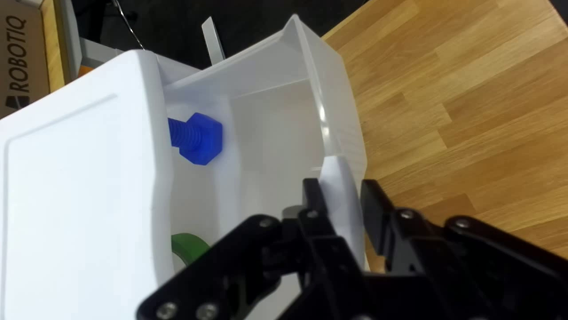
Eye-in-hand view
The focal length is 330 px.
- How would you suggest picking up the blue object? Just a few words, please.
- Grip its hexagonal head from above.
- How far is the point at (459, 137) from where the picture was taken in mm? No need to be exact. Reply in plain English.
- Looks like 392 mm.
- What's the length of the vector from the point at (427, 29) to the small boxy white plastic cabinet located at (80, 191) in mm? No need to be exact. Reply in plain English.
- It's about 425 mm.
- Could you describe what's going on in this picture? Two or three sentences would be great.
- A black robotic gripper is at the front edge of an open white plastic drawer. The drawer belongs to a white unit on a wooden surface, and a blue bolt-shaped object and part of something green are inside. A cardboard box is partly visible in the top left corner.
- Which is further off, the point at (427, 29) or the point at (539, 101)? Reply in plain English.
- That's the point at (427, 29).
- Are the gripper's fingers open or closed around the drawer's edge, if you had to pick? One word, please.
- Open
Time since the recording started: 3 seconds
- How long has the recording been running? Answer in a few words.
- 3 seconds
